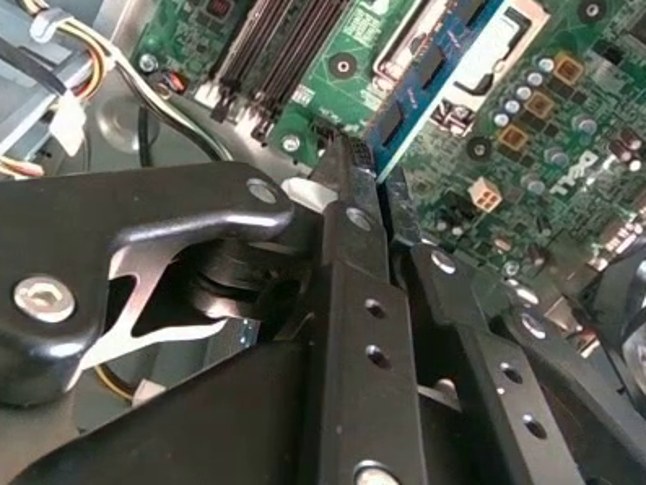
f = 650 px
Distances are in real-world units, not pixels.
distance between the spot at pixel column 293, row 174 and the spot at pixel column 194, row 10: 91 millimeters
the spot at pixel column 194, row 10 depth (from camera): 265 millimeters
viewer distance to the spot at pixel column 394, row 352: 89 millimeters
